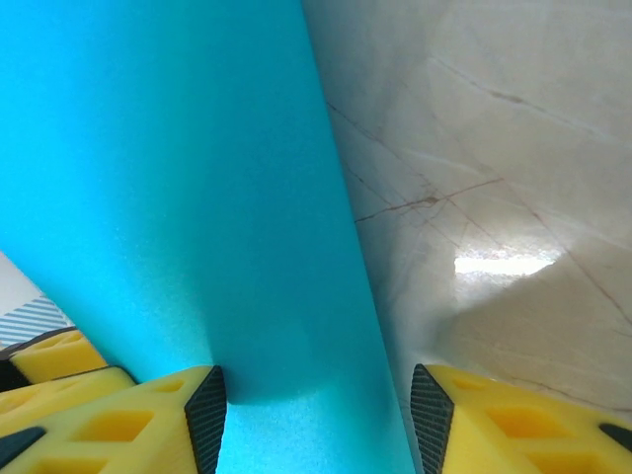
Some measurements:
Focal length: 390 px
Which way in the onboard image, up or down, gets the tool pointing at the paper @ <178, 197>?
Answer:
Up.
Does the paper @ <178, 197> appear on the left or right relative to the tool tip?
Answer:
Left.
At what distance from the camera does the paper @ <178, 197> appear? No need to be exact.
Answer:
7cm.
